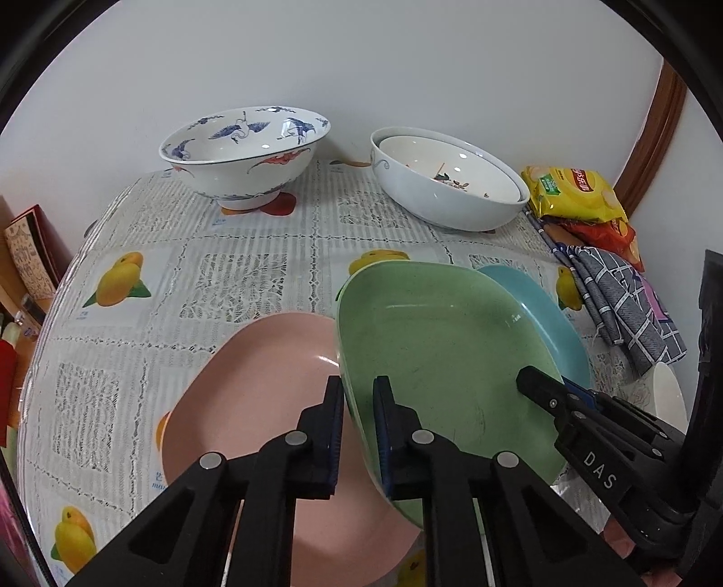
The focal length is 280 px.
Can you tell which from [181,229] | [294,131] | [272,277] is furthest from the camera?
[294,131]

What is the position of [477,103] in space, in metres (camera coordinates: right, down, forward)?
(0.179, -0.312, 0.294)

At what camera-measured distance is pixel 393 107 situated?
0.302 meters

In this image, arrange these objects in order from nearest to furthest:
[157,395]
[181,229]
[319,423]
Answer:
[319,423] → [157,395] → [181,229]

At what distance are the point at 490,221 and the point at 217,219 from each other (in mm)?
278

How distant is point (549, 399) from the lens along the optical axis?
128 mm

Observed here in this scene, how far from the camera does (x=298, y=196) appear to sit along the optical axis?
0.943 ft

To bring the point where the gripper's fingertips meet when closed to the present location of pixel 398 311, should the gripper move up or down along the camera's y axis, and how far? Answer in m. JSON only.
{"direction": "up", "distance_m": 0.036}

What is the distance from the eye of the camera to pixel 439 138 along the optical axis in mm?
324

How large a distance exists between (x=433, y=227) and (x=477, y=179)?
124 millimetres

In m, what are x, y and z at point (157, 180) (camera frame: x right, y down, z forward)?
(-0.283, -0.190, 0.284)

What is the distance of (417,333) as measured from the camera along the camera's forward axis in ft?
0.520

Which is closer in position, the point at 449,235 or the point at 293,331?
the point at 293,331

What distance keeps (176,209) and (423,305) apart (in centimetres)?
28.2

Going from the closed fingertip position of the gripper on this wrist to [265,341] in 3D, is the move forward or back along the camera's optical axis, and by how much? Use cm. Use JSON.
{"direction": "forward", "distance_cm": 3.0}

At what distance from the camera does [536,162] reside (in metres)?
0.371

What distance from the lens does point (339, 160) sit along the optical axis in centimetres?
35.5

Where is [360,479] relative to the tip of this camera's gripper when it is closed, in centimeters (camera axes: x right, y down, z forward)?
(0.2, 5.6, 0.4)

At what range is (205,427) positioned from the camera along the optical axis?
5.28 inches

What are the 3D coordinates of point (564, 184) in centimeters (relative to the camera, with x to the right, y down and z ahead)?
(31.7, -19.9, 30.2)

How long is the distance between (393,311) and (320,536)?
0.137 metres

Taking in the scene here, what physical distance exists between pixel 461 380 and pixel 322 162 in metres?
0.334

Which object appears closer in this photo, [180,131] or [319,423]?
[319,423]

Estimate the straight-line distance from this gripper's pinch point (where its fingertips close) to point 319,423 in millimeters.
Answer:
45

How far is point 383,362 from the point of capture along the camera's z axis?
14.5cm

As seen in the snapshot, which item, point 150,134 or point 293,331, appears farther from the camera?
point 150,134

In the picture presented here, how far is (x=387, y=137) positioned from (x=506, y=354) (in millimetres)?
289
